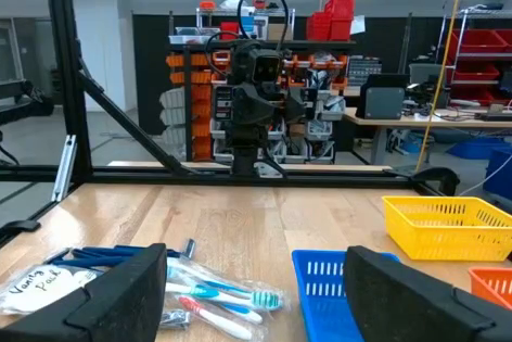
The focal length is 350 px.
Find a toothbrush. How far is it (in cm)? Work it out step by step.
Position in the image: (220, 321)
Edge pixels: (179, 299), (251, 338)
Size in the image = sqrt((251 - 179)^2 + (338 - 299)^2) = 82 px
Physical size: about 8.9 cm
Distance = focal length * physical size / size in the image = 350 * 8.9 / 82 = 38.0 cm
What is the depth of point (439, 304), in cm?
6.6
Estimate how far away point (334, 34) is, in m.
2.111
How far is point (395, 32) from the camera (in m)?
4.460
